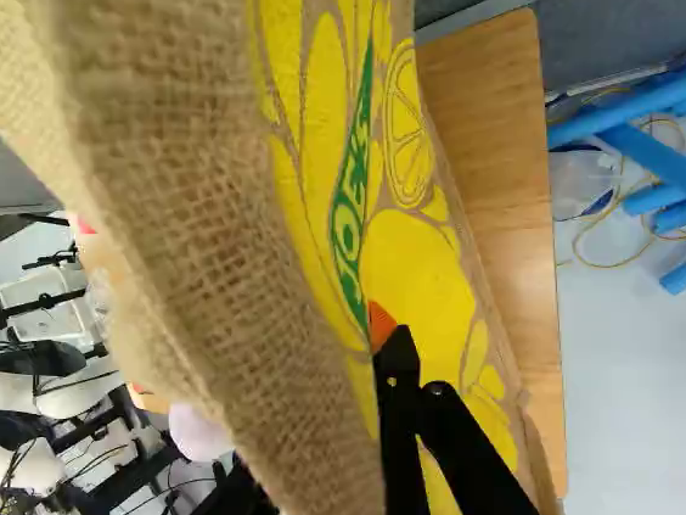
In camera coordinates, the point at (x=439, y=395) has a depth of 11.7 centimetres.
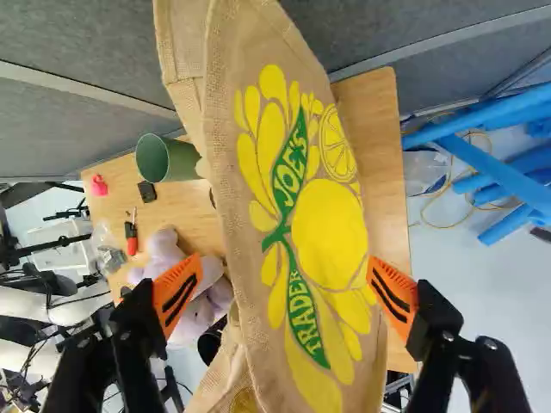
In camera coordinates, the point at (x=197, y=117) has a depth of 19.5 centimetres.
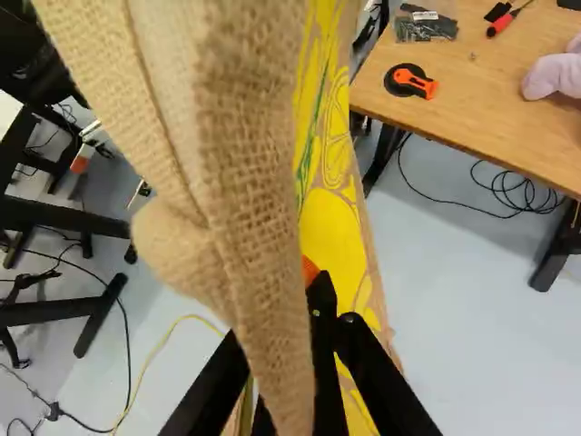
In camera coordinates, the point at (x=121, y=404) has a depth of 125.6 centimetres.
